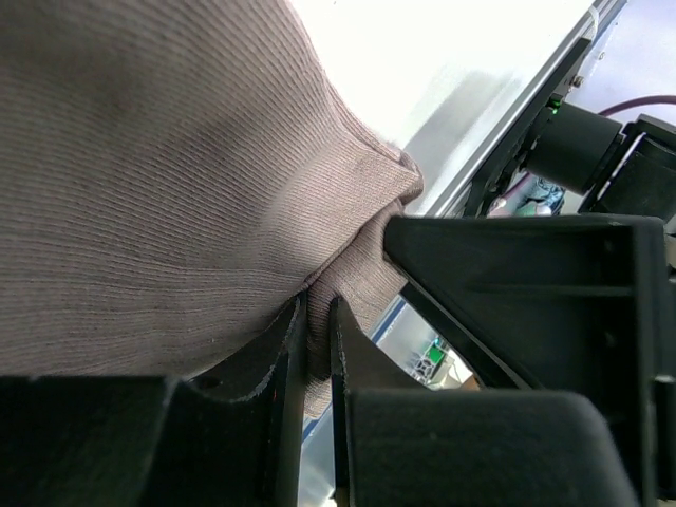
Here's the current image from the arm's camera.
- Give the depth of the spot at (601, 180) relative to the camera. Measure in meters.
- 0.322 meters
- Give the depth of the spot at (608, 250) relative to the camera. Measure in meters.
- 0.136 meters
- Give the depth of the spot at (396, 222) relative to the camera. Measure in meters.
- 0.149 meters
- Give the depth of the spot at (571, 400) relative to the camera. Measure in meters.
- 0.033 meters
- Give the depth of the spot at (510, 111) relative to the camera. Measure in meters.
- 0.300 meters
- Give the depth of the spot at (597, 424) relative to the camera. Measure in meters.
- 0.032 meters
